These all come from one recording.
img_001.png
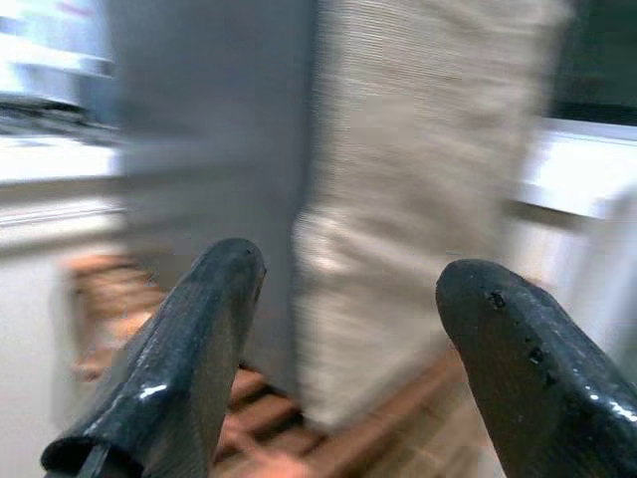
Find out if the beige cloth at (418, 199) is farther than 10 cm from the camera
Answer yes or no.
Yes
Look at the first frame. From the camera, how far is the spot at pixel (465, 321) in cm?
8.8
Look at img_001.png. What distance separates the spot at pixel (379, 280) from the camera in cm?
33.1
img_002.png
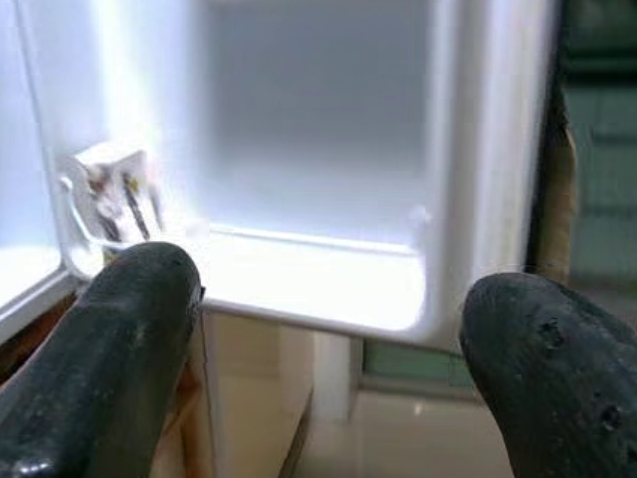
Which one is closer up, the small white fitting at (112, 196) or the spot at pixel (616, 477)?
spot at pixel (616, 477)
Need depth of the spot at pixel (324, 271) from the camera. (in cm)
45.2
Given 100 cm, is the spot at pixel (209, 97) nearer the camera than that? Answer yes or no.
Yes
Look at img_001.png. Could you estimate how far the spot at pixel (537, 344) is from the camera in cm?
6.4
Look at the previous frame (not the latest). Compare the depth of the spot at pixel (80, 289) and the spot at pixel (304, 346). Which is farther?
spot at pixel (80, 289)
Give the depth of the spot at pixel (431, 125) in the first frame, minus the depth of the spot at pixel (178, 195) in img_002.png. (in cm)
-19.3
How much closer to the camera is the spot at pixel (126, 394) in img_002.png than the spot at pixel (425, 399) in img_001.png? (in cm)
35.9
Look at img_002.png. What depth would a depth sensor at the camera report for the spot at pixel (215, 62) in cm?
46.5
